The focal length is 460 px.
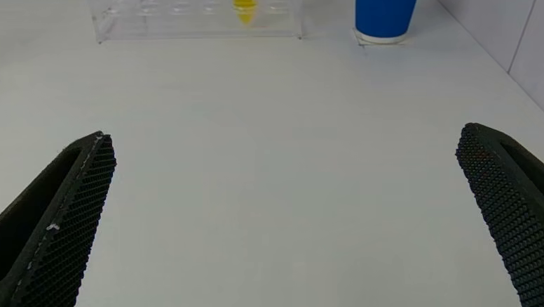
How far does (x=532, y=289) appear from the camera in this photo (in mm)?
93

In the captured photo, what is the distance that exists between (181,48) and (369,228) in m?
0.312

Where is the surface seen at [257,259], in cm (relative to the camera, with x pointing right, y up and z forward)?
(-0.9, -6.3, 27.2)

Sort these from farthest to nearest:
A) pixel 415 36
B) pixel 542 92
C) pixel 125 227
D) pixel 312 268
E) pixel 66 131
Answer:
pixel 415 36 → pixel 542 92 → pixel 66 131 → pixel 125 227 → pixel 312 268

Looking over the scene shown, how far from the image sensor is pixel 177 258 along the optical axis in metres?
0.272

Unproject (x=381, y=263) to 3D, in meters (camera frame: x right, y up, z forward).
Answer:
(0.064, -0.065, 0.272)

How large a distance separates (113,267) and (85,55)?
0.989 ft

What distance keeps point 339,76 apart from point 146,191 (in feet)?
0.756

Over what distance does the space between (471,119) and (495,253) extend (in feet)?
0.495

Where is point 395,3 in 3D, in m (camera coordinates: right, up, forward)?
(0.126, 0.154, 0.478)

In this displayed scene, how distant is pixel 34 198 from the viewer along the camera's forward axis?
0.094m

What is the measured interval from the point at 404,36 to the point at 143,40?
11.74 inches

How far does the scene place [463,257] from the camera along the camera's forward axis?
0.905 feet

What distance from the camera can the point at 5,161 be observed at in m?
0.342

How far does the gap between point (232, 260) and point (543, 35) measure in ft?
1.102

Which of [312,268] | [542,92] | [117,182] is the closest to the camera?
[312,268]

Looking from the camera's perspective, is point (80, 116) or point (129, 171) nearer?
point (129, 171)

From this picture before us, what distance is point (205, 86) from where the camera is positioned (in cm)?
43.5

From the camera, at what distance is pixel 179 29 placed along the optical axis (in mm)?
530

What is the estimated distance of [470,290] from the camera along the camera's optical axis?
25.7 cm

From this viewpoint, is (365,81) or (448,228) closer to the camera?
(448,228)

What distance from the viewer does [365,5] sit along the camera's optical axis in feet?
1.622
